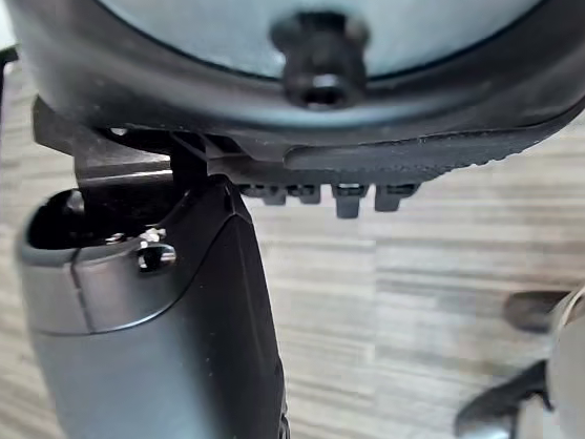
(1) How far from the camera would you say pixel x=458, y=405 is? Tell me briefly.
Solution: Its depth is about 551mm.
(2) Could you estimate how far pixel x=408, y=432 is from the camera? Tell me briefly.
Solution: Maybe 583mm.
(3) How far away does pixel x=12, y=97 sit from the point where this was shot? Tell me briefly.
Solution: Its depth is about 1031mm.
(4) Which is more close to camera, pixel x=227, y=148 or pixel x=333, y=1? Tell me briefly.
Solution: The closer one is pixel x=333, y=1.
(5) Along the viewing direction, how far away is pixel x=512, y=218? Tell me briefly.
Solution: 532mm, roughly.
